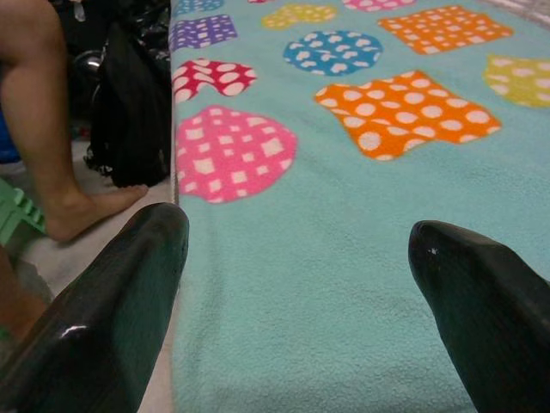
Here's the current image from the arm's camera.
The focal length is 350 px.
Question: From the camera, how far is pixel x=100, y=46? Tell me briefly.
Answer: In camera coordinates, pixel x=100, y=46 has a depth of 38.3 in.

Question: depth of pixel x=429, y=211
Tell me briefly.
Answer: From where the picture was taken, pixel x=429, y=211 is about 9.8 in away.

Question: If I drew a straight line from pixel x=108, y=15 to pixel x=152, y=232, how long would it be? Tell me briefly.
Answer: Straight-line distance, pixel x=108, y=15 to pixel x=152, y=232: 41.1 in.

Question: how far away is pixel x=108, y=15 from the camera in this shot
Tell me briefly.
Answer: The distance between the lens and pixel x=108, y=15 is 35.4 in.

Question: Is pixel x=388, y=345 more remote from the camera than pixel x=63, y=198? Yes or no?
Answer: No.

Question: What's the camera depth reading for pixel x=394, y=67? Tell me briefly.
Answer: Looking through the camera, pixel x=394, y=67 is about 16.4 in away.

Question: 1 in — is pixel x=152, y=232 closer than that to the camera? Yes or no?
Answer: No.

